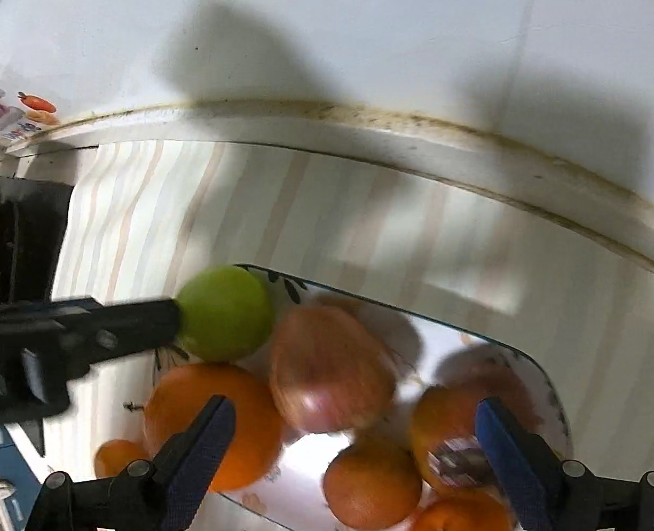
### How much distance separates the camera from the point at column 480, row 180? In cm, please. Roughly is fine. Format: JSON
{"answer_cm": 19}

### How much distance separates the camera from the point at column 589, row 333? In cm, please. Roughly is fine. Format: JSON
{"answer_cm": 16}

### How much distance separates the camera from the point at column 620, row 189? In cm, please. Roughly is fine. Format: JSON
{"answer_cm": 13}

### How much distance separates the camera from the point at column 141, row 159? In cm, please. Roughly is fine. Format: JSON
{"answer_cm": 30}

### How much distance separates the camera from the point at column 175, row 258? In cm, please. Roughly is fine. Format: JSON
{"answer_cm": 26}

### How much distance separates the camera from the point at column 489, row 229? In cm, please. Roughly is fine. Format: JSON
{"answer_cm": 19}

